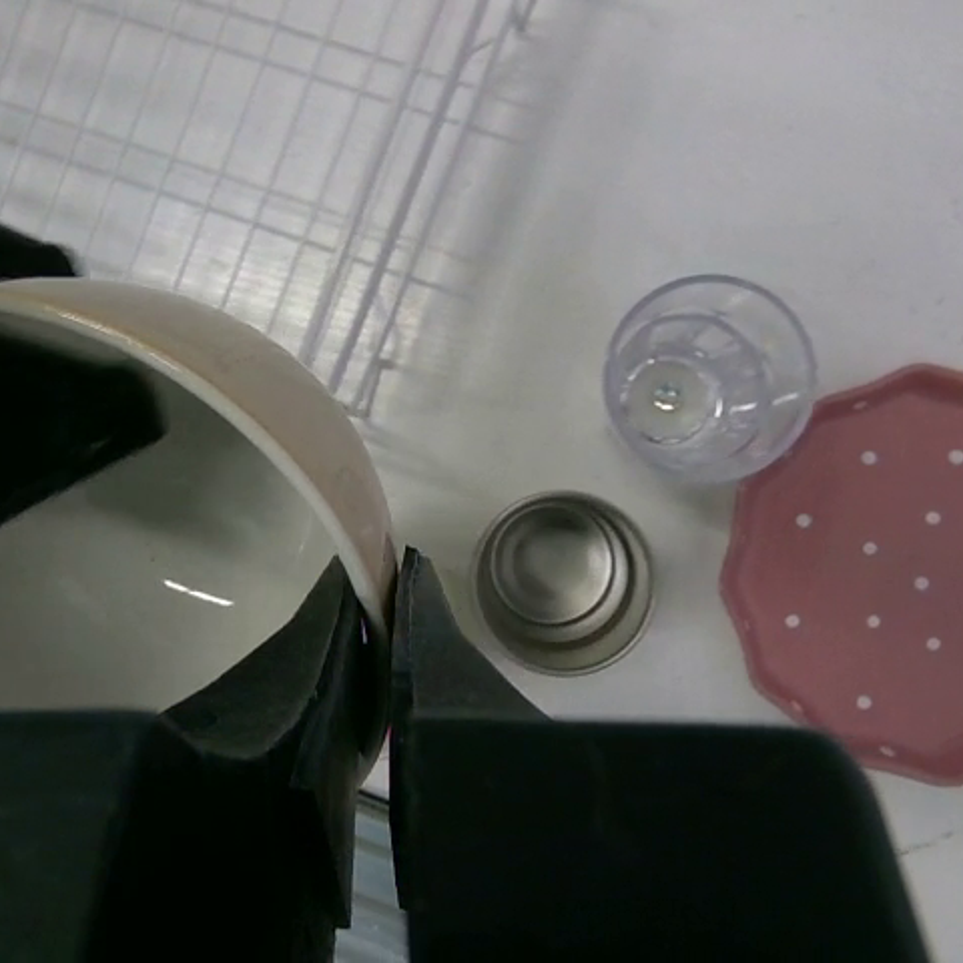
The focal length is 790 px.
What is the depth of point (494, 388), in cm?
41.8
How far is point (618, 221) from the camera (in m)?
0.41
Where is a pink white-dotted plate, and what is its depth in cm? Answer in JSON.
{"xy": [879, 580], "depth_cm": 38.5}
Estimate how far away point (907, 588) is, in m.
0.38
